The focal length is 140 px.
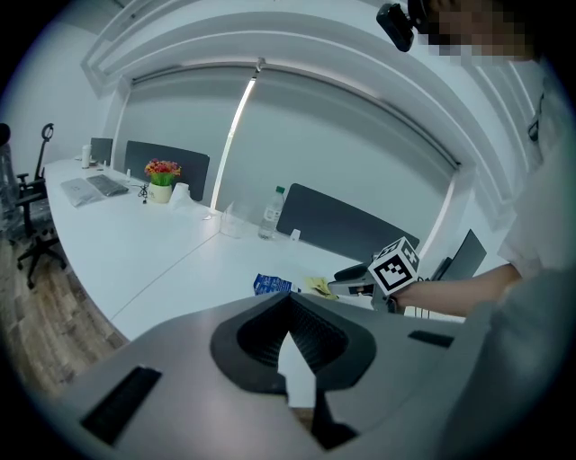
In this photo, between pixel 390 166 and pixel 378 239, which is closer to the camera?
pixel 378 239

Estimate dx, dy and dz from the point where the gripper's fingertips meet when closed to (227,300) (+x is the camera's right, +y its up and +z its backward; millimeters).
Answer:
(-131, -97, -134)

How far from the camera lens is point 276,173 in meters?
0.835

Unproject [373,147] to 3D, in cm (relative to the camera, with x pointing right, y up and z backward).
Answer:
(55.2, 51.4, -72.5)

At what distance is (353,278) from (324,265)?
20.6 centimetres

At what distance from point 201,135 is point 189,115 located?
234 millimetres

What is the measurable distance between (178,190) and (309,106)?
0.880 metres

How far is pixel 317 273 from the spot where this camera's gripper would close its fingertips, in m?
0.371

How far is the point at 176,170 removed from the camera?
19.78 inches

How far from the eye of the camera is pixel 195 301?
212mm

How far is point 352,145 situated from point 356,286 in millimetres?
844

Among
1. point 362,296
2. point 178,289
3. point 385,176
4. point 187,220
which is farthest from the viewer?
point 385,176

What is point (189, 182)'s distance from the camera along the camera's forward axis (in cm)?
57.1

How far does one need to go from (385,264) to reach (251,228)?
0.521m

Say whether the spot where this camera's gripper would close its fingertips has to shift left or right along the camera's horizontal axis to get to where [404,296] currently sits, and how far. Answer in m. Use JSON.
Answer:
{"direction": "right", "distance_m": 0.223}

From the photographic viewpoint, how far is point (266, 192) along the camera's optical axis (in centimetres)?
87.7

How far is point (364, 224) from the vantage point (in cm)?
59.5

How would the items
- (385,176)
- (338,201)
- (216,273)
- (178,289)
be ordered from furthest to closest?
(385,176)
(338,201)
(216,273)
(178,289)

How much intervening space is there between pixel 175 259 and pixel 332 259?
581 mm

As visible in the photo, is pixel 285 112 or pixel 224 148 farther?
pixel 224 148

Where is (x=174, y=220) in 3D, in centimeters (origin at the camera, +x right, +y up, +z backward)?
(-41.9, 2.3, -41.7)

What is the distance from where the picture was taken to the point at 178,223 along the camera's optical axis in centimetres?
41.5

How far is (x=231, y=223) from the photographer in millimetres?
462

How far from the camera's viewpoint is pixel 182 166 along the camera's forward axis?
1.786ft

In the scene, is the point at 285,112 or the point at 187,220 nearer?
the point at 187,220

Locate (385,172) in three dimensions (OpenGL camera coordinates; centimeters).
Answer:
(65.5, 36.2, -76.3)

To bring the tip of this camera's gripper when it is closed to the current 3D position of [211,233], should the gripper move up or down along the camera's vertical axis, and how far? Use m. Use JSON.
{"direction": "up", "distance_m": 0.031}
